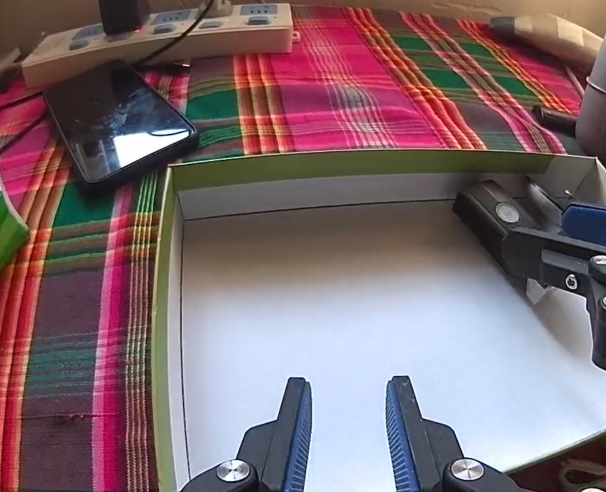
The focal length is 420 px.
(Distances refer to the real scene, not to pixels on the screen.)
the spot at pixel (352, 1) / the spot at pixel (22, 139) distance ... 40.6cm
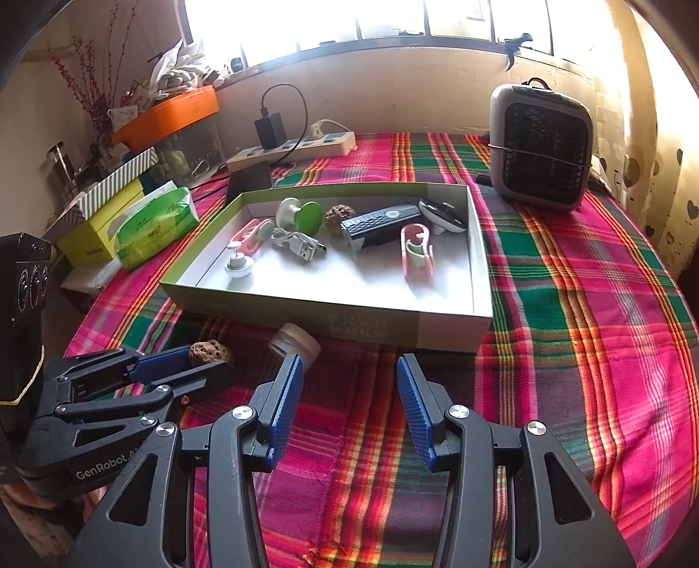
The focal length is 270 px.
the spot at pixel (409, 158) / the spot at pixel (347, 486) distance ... 40.6cm
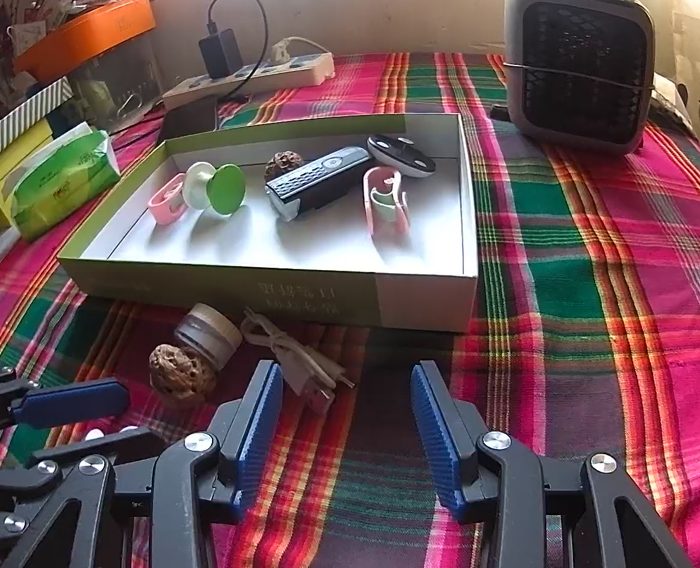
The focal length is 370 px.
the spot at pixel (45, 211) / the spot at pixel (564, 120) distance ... 47.5cm
